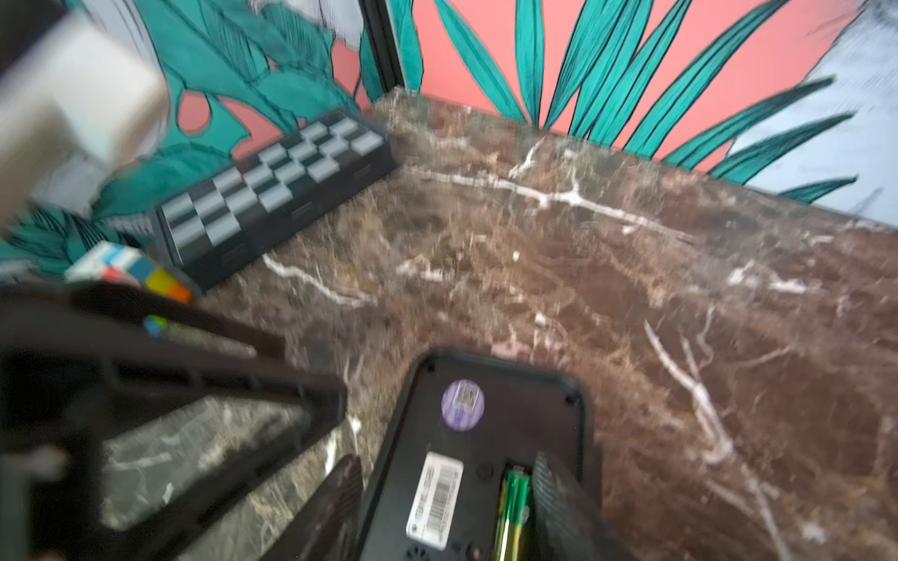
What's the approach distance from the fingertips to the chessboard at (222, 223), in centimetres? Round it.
23 cm in the pointing direction.
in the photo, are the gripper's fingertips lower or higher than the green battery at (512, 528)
The gripper's fingertips are higher in the photo.
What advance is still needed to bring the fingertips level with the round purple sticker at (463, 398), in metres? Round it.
Looks like 0.06 m.
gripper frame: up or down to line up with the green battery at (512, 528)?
The gripper should go down.
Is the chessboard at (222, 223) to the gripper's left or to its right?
I'd say left.
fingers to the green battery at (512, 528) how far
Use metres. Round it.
About 0.07 m straight-line.
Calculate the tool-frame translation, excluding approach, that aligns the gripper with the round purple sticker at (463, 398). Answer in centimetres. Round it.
Move 1 cm right and 4 cm down.
